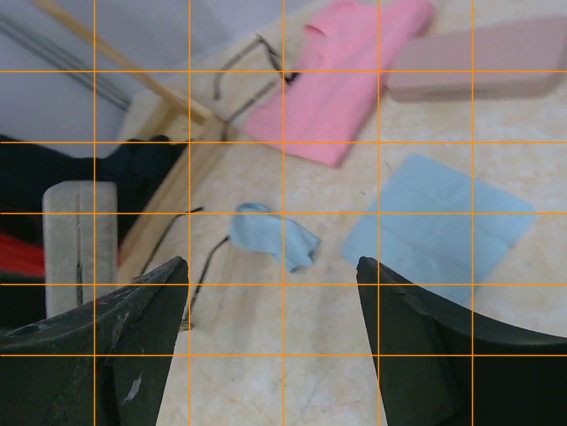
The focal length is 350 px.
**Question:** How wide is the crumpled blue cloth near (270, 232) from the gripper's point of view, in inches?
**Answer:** 1.9

